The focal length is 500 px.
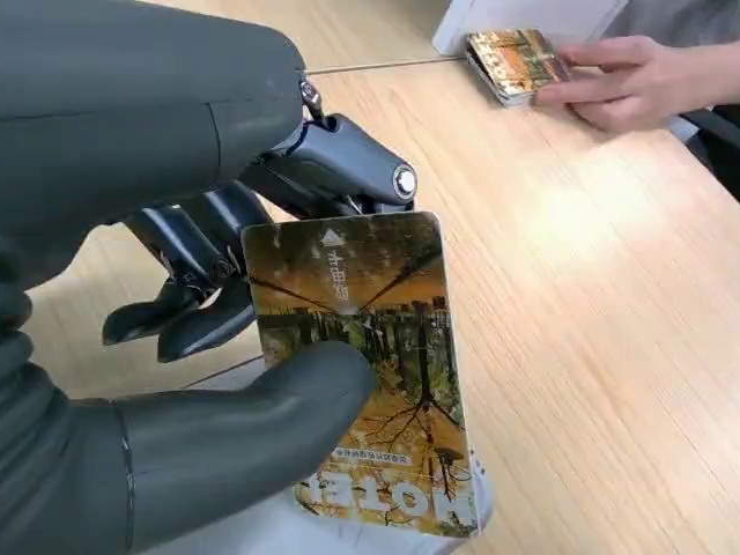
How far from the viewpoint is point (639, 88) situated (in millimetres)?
336

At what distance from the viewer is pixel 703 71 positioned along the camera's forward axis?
34.4 centimetres

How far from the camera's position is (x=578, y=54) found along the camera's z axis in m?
0.346

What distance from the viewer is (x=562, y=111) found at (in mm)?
359

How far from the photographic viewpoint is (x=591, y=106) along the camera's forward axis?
0.348 m
